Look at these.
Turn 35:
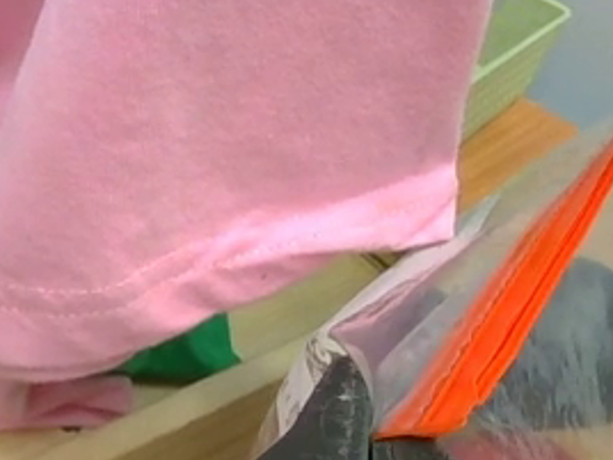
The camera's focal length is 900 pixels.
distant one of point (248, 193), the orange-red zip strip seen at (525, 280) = Point (248, 193)
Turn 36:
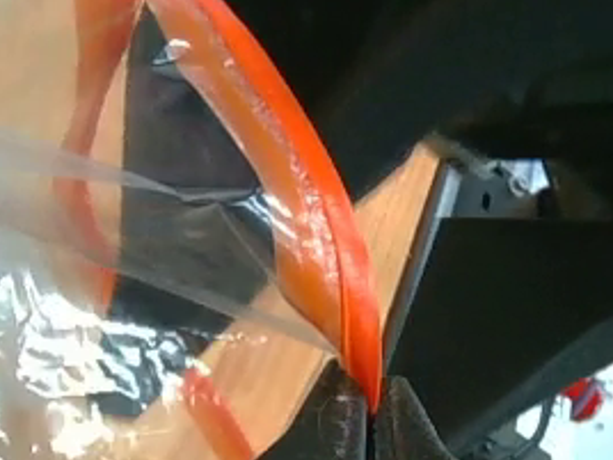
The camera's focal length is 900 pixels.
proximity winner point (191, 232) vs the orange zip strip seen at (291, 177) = The orange zip strip seen at (291, 177)
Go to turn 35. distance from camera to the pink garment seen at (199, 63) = 17.7 cm
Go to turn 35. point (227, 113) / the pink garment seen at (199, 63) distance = 1.3 cm
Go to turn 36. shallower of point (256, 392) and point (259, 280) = Point (259, 280)
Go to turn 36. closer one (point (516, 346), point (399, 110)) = Point (399, 110)
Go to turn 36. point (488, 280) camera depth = 21.8 cm
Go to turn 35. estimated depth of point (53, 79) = 17.7 cm
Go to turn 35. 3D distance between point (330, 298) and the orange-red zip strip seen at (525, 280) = 36.9 cm
